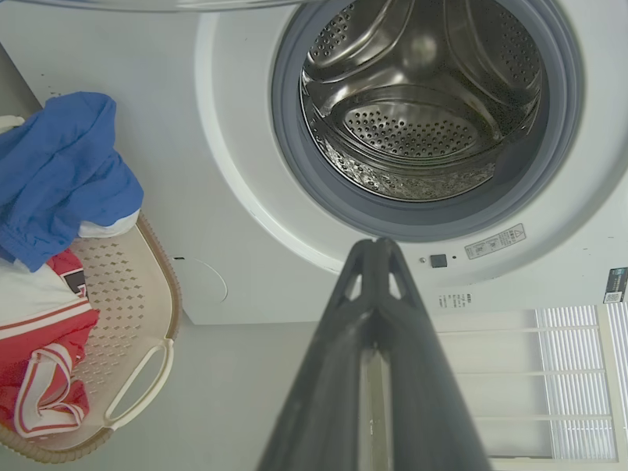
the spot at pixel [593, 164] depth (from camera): 38.8 centimetres
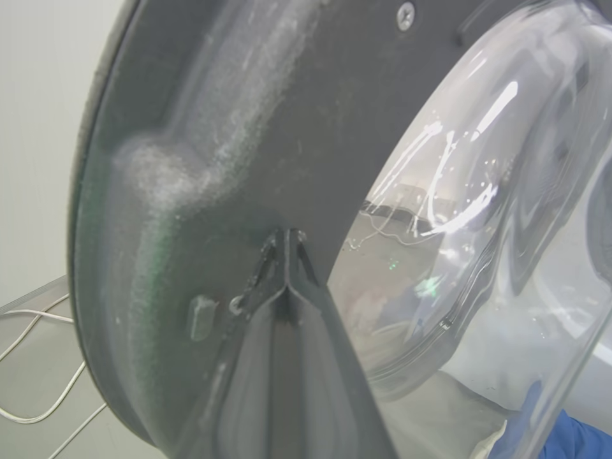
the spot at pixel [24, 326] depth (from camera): 70.3 centimetres
